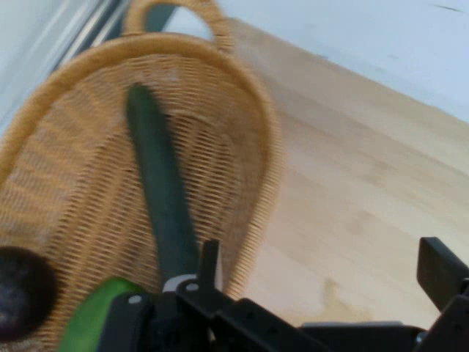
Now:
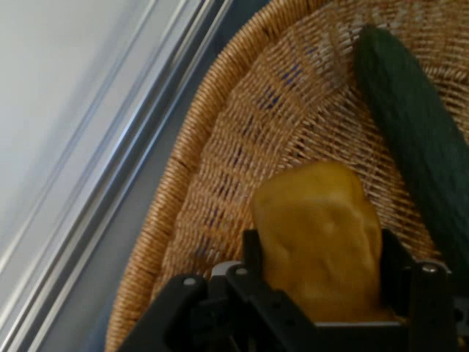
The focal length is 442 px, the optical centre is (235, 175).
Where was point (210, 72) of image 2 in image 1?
[24, 108]
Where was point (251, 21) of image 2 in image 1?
[52, 77]
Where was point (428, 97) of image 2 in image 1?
[157, 124]
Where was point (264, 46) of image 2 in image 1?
[62, 93]
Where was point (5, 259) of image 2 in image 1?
out of view
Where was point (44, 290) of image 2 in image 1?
out of view
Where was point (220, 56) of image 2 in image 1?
[31, 98]
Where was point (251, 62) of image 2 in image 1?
[53, 103]
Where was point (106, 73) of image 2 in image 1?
out of view
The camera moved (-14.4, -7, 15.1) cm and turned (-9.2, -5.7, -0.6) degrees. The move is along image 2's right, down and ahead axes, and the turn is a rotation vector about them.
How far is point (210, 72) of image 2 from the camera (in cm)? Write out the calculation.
In image 1: (24, 108)
Lens distortion: small
Corrected for the turn = (24, 108) rotated by (9.2, 5.7, 0.6) degrees = (70, 35)
Shift in x = 70 - 210 = -140 px
Pixels from centre = 70 - 235 = -165 px
Depth = (focal length × move right - pixels from centre × move ahead) / shift = (442 × (-14.4) - (-165) × 15.1) / (-140) = (-6364.8 - (-2491.5)) / (-140) = -3873.3 / (-140) = 27.7 cm
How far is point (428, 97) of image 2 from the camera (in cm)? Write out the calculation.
In image 1: (157, 124)
Lens distortion: small
Corrected for the turn = (157, 124) rotated by (9.2, 5.7, 0.6) degrees = (201, 51)
Shift in x = 201 - 428 = -227 px
Pixels from centre = 201 - 235 = -34 px
Depth = (focal length × move right - pixels from centre × move ahead) / shift = (442 × (-14.4) - (-34) × 15.1) / (-227) = (-6364.8 - (-513.4)) / (-227) = -5851.4 / (-227) = 25.8 cm
